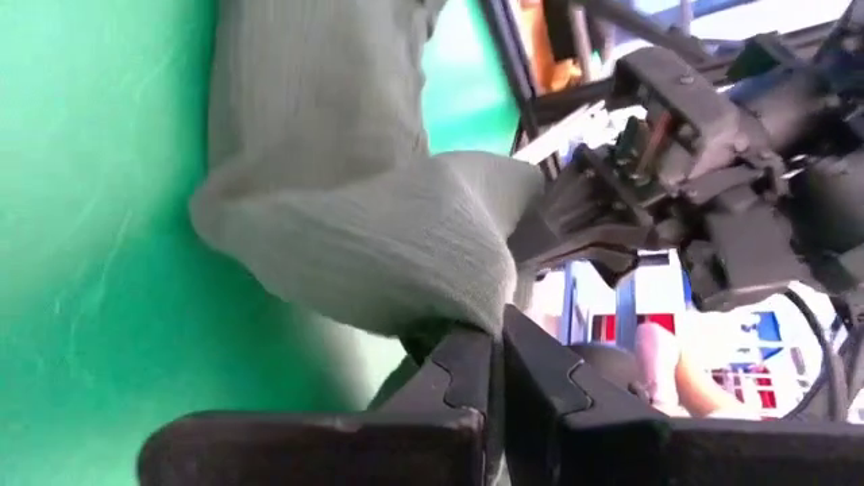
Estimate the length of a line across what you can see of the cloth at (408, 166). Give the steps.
Real size: about 14.3 cm
Endpoints: (210, 136), (541, 187)
Size in pixels = sqrt((541 - 210)^2 + (187 - 136)^2) = 335 px
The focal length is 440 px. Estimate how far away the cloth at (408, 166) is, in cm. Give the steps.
Distance from the camera = focal length * real size / size in pixels = 440 * 14.3 / 335 = 18.8 cm
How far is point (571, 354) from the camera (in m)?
0.08
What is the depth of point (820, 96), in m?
0.19
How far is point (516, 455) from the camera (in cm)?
7.7
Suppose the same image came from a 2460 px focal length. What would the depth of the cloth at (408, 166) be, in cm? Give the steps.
Distance from the camera = focal length * real size / size in pixels = 2460 * 14.3 / 335 = 105.0 cm
